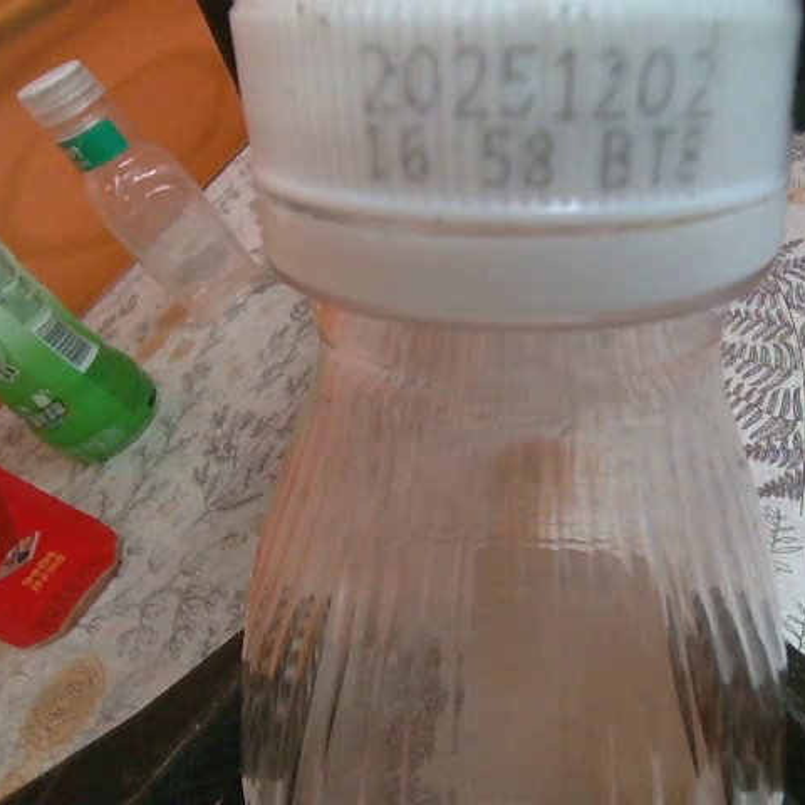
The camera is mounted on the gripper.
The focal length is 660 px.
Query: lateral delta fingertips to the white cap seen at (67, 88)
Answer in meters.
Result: 0.237 meters to the left
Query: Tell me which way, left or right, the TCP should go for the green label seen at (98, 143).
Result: Left
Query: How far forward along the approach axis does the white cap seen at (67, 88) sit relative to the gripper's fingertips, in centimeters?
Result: Approx. 32.0 centimeters
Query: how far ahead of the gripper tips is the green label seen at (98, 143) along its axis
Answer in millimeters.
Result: Approx. 325 millimeters
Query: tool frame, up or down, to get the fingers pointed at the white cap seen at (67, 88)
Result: Up
